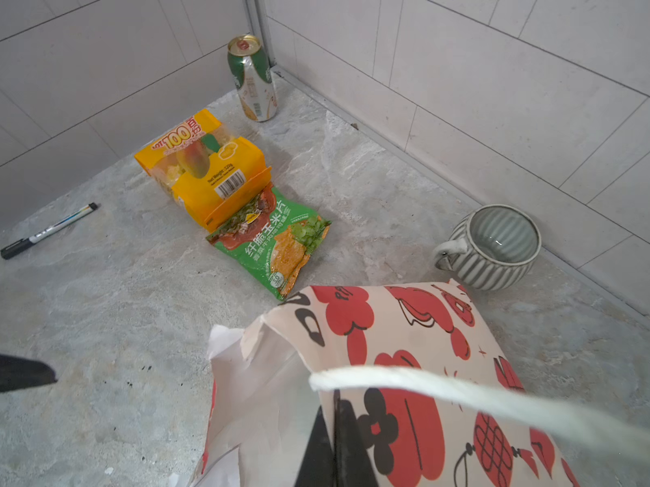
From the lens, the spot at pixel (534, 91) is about 32.6 centimeters away.
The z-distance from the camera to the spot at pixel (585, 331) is 34.2 centimeters.
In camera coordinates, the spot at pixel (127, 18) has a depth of 49.3 centimeters.
